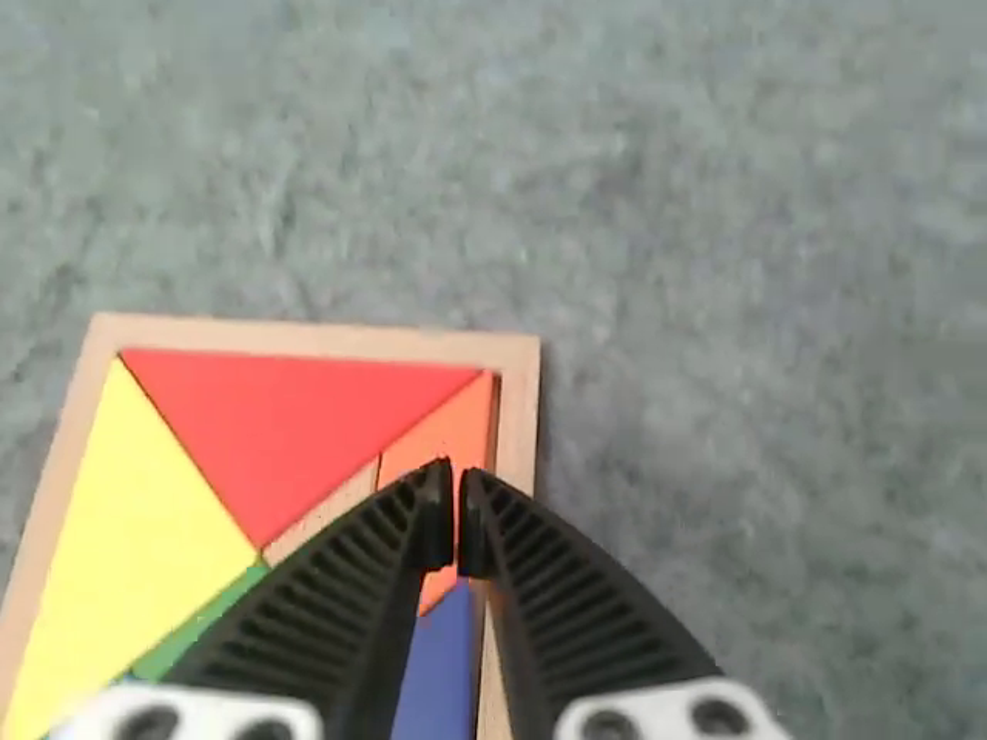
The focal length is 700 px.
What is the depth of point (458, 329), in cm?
19.4
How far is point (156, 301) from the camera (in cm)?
20.4
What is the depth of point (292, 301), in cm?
20.1
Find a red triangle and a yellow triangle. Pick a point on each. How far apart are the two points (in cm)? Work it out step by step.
Red triangle: pixel (275, 430), depth ~ 17.6 cm
Yellow triangle: pixel (151, 546), depth ~ 16.5 cm
Difference across the image ~ 3.7 cm
Depth difference = 17.6 - 16.5 = 1.1 cm
Straight-line distance = sqrt(difference across the image**2 + depth difference**2) = sqrt(3.7**2 + 1.1**2) = 3.9 cm
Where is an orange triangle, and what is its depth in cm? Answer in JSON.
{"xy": [457, 430], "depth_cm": 17.4}
